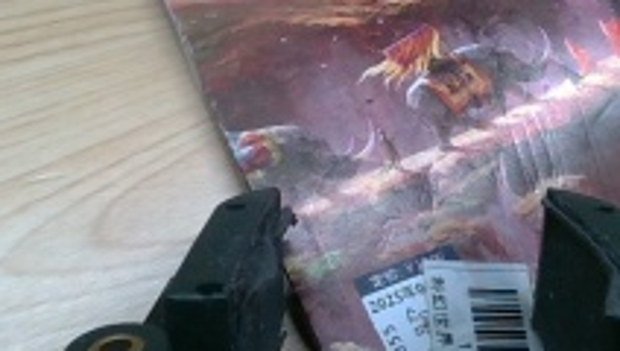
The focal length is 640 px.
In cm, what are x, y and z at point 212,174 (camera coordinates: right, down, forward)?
(-1.8, 0.0, 12.0)

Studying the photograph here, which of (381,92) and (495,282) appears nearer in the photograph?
(495,282)

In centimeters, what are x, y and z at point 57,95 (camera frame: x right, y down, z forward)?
(-5.0, -1.6, 13.1)

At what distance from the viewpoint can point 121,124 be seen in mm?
128

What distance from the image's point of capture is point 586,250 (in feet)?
0.259

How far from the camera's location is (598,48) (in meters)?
0.129

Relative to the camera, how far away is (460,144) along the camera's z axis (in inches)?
4.36

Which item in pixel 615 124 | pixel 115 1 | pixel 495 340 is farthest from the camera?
pixel 115 1

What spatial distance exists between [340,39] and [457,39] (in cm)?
2.4

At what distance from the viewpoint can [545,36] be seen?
5.15 inches

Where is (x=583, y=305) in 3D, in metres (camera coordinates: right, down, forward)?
(0.035, 0.017, 0.079)

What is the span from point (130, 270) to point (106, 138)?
0.096 feet

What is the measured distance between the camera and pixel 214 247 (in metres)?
0.080

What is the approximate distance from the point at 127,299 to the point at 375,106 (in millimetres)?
55

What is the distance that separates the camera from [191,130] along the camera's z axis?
0.417 ft

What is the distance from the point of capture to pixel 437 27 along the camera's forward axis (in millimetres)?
130

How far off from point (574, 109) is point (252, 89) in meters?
0.061

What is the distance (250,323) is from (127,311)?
0.127ft

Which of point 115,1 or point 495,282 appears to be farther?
point 115,1

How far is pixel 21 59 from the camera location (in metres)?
0.135

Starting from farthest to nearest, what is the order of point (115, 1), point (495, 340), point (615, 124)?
1. point (115, 1)
2. point (615, 124)
3. point (495, 340)

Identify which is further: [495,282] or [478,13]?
[478,13]

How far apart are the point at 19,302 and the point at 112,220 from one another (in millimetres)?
20
